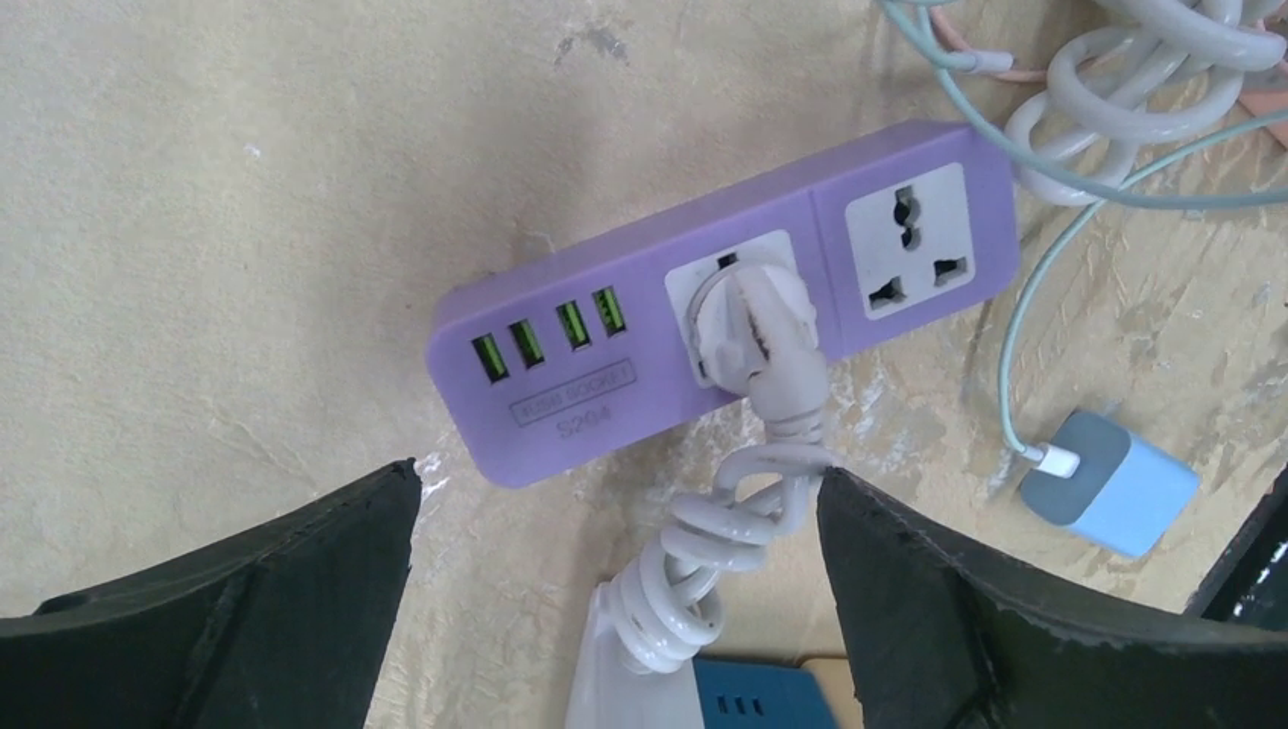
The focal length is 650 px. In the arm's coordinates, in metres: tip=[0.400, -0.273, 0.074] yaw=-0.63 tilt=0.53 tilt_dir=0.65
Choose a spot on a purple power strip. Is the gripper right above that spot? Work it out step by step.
Purple power strip: pixel (609, 391)
Where the gripper would land: (606, 431)
Error right in the picture: about 0.001 m
Error up in the picture: about 0.012 m
Picture right, in the arm's axes = (cos(yaw), sin(yaw)) = (cos(-0.63), sin(-0.63)) = (0.808, -0.589)
Picture up, in the arm's axes = (-sin(yaw), cos(yaw)) = (0.589, 0.808)
Move = error right * picture right + error up * picture up = 0.001 * (0.808, -0.589) + 0.012 * (0.589, 0.808) = (0.008, 0.009) m
New position = tip + move = (0.400, -0.273) + (0.008, 0.009) = (0.408, -0.264) m
Distance to move = sqrt(0.008^2 + 0.009^2) = 0.012 m
Lined up (within 0.02 m)? 0.012 < 0.02, so yes
